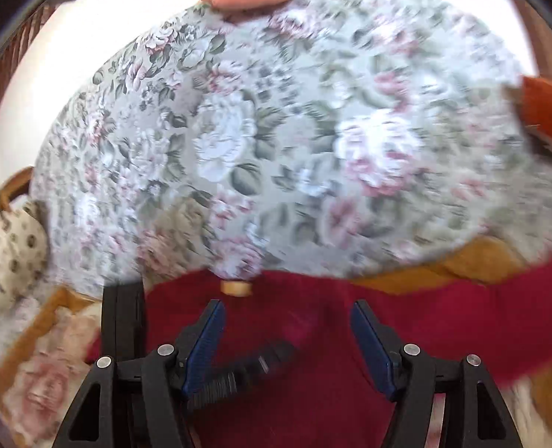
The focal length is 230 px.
what depth is point (383, 131) at
[A] 56.8 cm
[B] 26.5 cm
[C] 121.7 cm
Answer: B
What is the true 3D distance from point (194, 260) to point (387, 374)?
[A] 32.0 cm
[B] 15.6 cm
Answer: A
Between point (396, 191) and point (387, 374), what's closest to the camera?
[A] point (396, 191)
[B] point (387, 374)
Answer: B
What's the depth of point (405, 181) in this frame?
[A] 25.8 cm
[B] 38.8 cm
Answer: A
